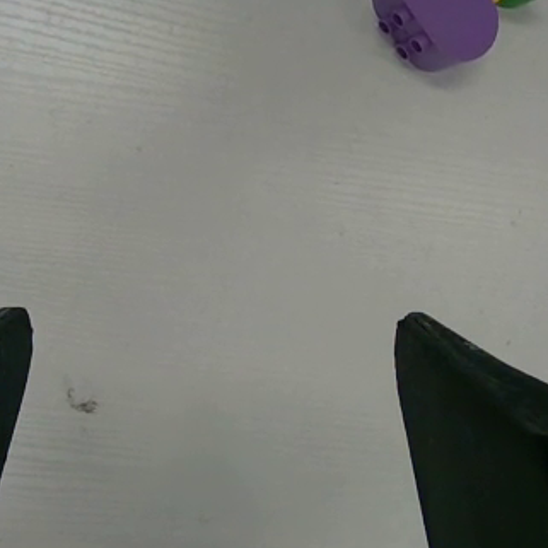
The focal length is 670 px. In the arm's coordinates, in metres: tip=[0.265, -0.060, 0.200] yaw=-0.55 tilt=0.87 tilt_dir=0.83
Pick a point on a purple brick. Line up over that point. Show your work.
Purple brick: pixel (437, 12)
Spot straight below the gripper: (138, 272)
Error right in the image ≈ 0.139 m
Error up in the image ≈ 0.125 m
Image right, in the arm's axes = (cos(yaw), sin(yaw)) = (cos(-0.55), sin(-0.55)) = (0.853, -0.523)
Image up, in the arm's axes = (-sin(yaw), cos(yaw)) = (0.523, 0.853)
Move = error right × image right + error up × image up = 0.139 × (0.853, -0.523) + 0.125 × (0.523, 0.853) = (0.184, 0.034) m
Goal = tip + move = (0.265, -0.060) + (0.184, 0.034) = (0.449, -0.026) m
Length of the move = √(0.184² + 0.034²) = 0.187 m
Lined up before the move (within 0.02 m)? 0.187 ≥ 0.02, so no
